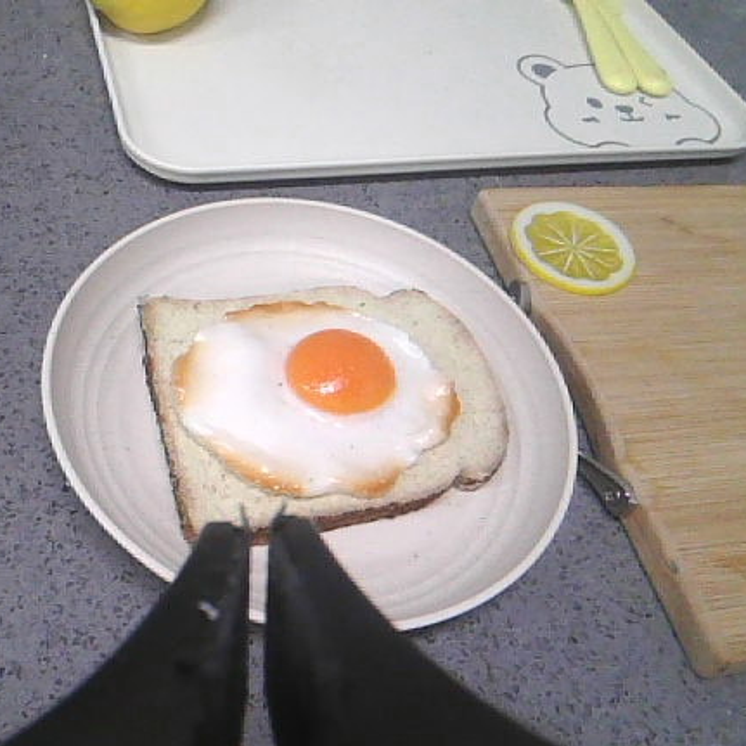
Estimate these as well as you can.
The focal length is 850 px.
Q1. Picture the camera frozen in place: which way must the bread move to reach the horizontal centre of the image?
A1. right

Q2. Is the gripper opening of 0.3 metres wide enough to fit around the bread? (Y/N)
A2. Y

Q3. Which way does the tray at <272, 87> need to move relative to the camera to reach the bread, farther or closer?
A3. closer

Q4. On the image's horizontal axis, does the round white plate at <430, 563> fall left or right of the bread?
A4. right

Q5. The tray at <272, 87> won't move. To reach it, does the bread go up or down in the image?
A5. up

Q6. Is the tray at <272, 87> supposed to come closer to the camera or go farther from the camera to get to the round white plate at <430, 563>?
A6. closer

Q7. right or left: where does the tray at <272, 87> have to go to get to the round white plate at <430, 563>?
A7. right

